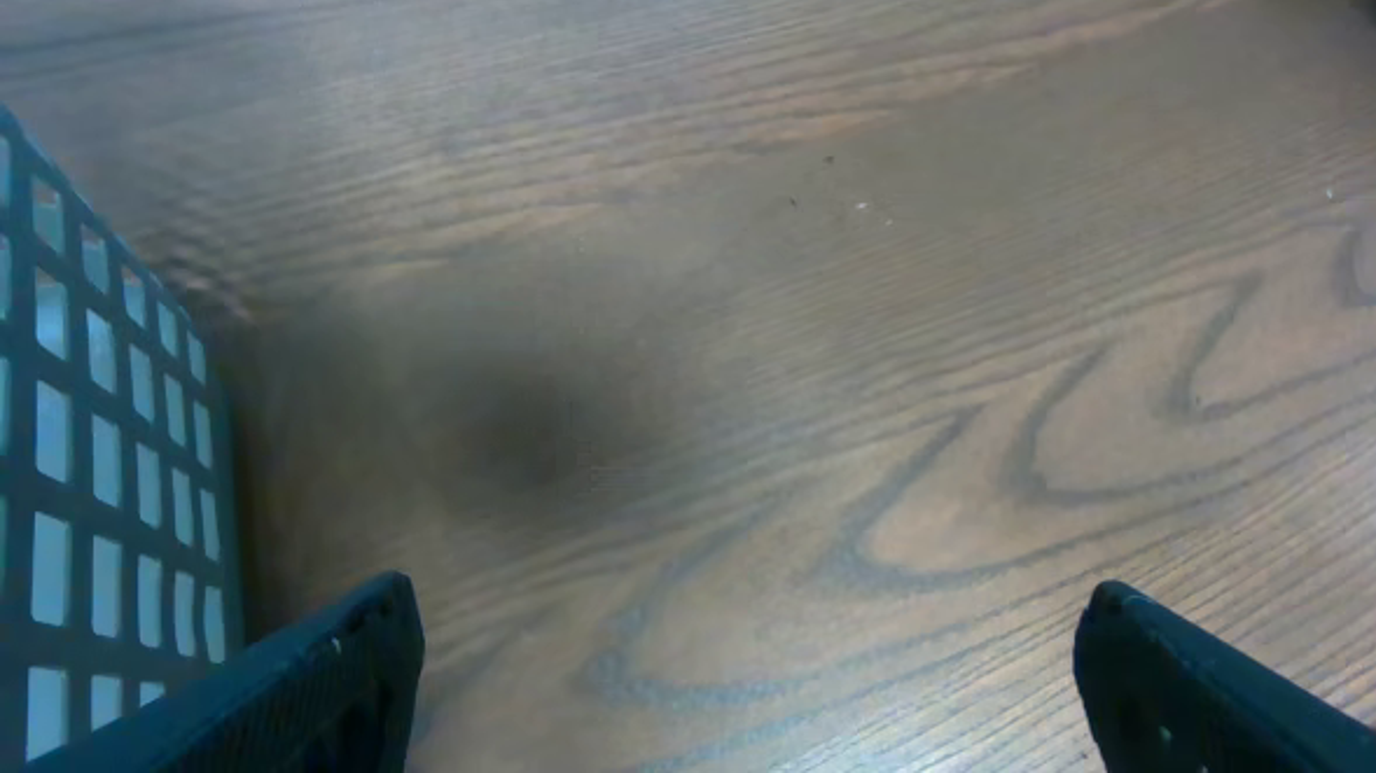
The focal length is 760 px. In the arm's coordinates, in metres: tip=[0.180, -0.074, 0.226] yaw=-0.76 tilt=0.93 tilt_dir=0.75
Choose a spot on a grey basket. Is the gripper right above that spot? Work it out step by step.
Grey basket: pixel (122, 613)
Where the gripper would land: (698, 700)
Offset right in the image ≈ -0.157 m
Offset up in the image ≈ 0.015 m
Image right, in the arm's axes = (cos(yaw), sin(yaw)) = (cos(-0.76), sin(-0.76)) = (0.725, -0.689)
Image up, in the arm's axes = (-sin(yaw), cos(yaw)) = (0.689, 0.725)
Move = offset right × image right + offset up × image up = -0.157 × (0.725, -0.689) + 0.015 × (0.689, 0.725) = (-0.103, 0.119) m
New position = tip + move = (0.180, -0.074) + (-0.103, 0.119) = (0.077, 0.045) m
Distance to move = √((-0.103)² + 0.119²) = 0.157 m
Lined up (within 0.02 m)? 0.157 ≥ 0.02, so no
